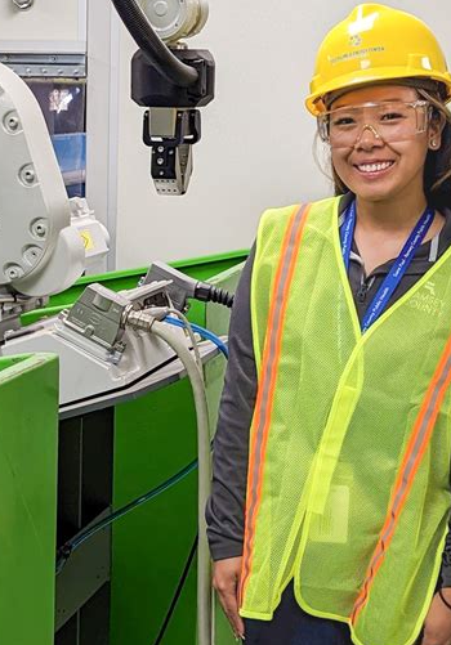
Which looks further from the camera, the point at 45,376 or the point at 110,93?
the point at 110,93

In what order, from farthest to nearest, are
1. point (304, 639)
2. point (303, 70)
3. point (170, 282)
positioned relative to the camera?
1. point (303, 70)
2. point (170, 282)
3. point (304, 639)

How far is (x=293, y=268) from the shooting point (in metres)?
1.62

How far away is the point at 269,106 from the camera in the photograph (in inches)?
121

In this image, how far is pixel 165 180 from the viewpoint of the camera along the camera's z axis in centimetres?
181

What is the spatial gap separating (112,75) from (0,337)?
1404 millimetres

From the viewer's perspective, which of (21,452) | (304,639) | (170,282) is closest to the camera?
(21,452)

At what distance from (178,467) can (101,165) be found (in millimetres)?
1207

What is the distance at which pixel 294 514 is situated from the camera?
1.59 meters

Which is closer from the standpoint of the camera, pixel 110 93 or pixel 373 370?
pixel 373 370

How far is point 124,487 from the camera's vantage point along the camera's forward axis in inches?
93.7

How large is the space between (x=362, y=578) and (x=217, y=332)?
3.09ft

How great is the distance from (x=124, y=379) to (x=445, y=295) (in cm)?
52

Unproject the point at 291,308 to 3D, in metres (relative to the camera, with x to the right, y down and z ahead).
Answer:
(0.10, -0.02, 1.61)

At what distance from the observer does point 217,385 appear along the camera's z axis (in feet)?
7.96

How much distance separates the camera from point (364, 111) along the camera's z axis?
158 cm

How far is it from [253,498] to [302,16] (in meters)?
1.80

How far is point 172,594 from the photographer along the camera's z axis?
2403 millimetres

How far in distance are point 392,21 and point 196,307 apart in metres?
0.85

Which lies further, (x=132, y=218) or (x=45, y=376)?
(x=132, y=218)

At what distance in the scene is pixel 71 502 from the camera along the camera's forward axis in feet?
5.87

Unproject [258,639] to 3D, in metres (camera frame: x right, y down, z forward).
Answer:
(0.05, 0.49, 1.63)

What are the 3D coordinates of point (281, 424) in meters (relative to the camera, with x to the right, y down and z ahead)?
(0.09, 0.15, 1.61)
